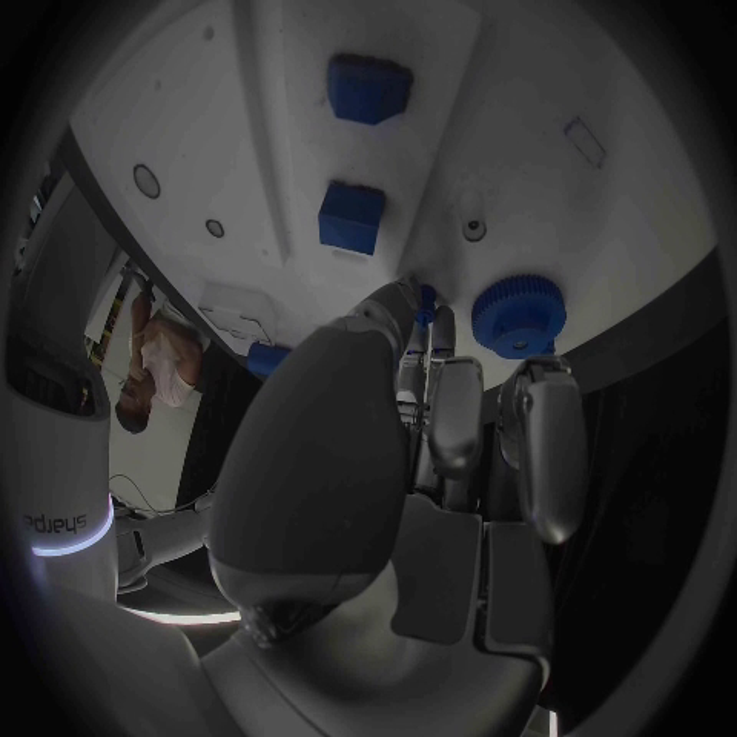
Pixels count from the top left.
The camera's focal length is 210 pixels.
### How far is the small blue peg seen at 426,297 from where the picture was taken? (Unit: centimeters) No need to be exact.
12 cm

### depth of pixel 444,257
(Unit: centimeters) No need to be exact.
10 cm

### How far is it from pixel 383,221 over to the small blue peg seen at 426,297? (Unit: centimeters) No need to be exact.
5 cm

### Which is the closer of the two, pixel 449,260 or pixel 387,223?
pixel 387,223

### Is distance camera to pixel 274,335 smaller than 40 cm? (yes/no)
yes

### In terms of depth, which comes first from the camera: pixel 383,221 or pixel 234,349?
pixel 383,221

### Pixel 532,350 is how far from the camera? (Unit: centimeters) No need to be exact.
11 cm

